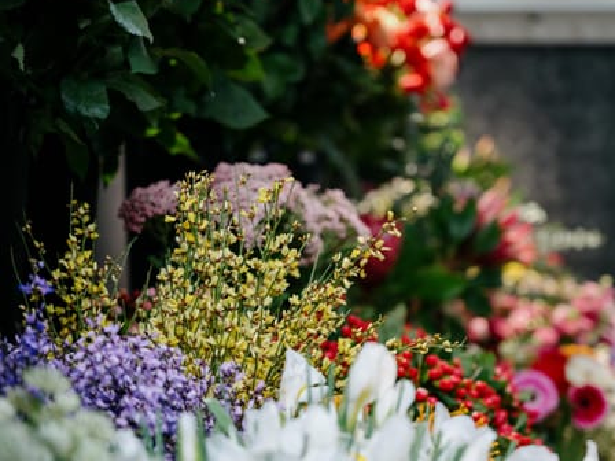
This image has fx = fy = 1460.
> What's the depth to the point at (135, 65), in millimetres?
Somewhere near 1510 millimetres.
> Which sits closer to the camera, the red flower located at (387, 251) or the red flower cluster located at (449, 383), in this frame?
It looks like the red flower cluster is nearer.
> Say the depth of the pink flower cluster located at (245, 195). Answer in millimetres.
1572 millimetres.
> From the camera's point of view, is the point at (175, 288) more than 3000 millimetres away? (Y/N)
N
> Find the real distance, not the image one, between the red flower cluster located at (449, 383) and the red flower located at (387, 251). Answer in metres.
roughly 0.615 metres
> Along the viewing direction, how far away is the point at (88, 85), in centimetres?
The depth is 152.5 centimetres.
